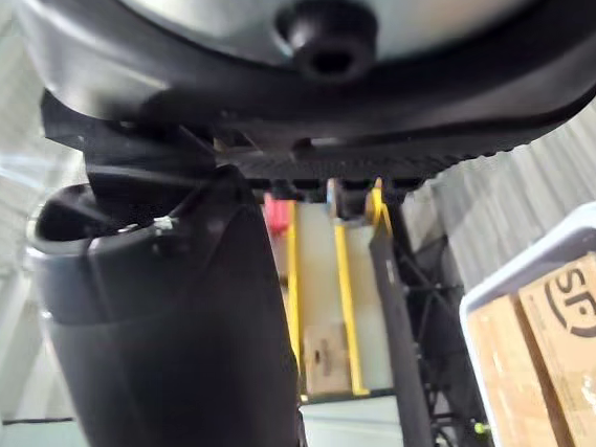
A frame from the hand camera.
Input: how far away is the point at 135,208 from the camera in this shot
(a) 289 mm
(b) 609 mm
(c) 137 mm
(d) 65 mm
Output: d
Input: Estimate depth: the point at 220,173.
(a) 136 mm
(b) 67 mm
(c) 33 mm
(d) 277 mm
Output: b
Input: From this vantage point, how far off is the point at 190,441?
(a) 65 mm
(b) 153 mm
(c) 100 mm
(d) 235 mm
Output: a
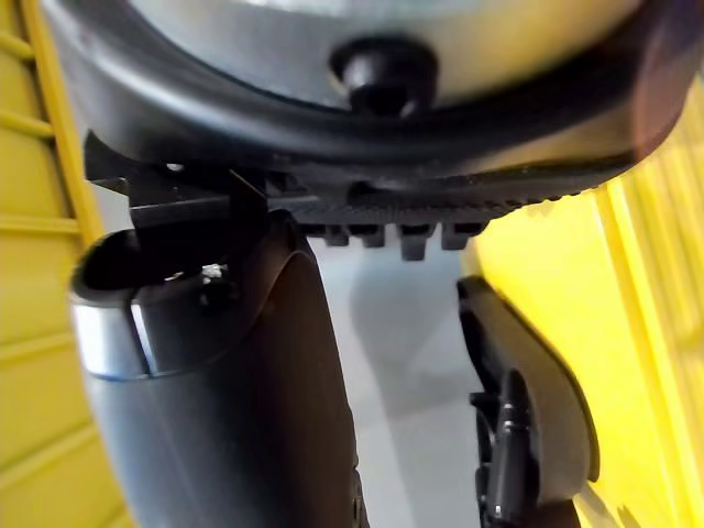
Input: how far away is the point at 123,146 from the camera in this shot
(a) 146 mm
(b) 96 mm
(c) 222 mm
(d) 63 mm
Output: d
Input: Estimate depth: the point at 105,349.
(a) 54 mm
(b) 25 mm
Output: a
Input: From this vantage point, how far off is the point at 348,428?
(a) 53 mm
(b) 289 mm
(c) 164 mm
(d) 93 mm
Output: d
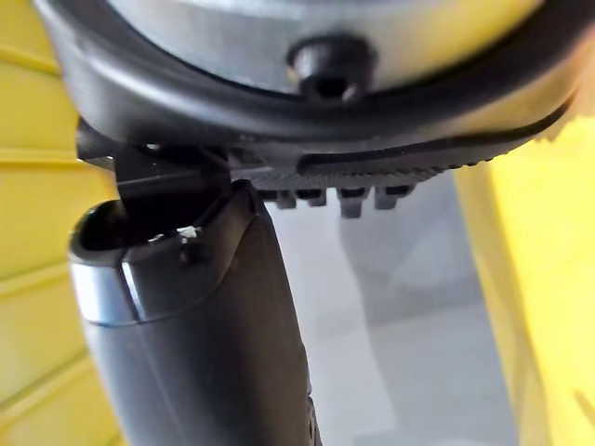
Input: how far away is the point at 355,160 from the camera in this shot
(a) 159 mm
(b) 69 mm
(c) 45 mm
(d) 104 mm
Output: b
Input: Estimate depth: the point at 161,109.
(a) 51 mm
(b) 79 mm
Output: a
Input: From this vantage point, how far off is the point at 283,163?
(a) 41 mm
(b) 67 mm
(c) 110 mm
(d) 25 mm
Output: b
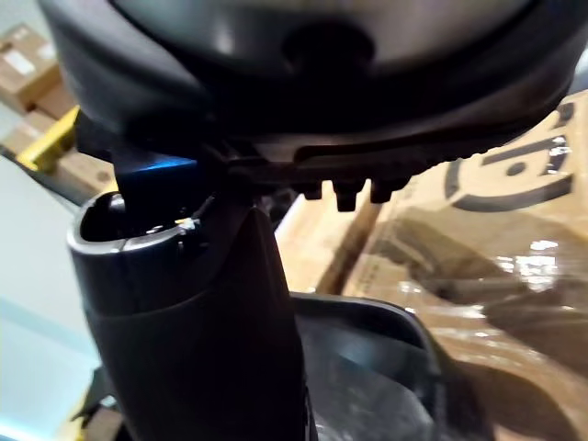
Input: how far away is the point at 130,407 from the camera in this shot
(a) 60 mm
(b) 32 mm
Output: a
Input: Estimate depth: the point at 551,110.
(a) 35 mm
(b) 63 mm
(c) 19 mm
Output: b
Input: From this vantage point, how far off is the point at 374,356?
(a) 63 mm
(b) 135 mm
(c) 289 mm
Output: b
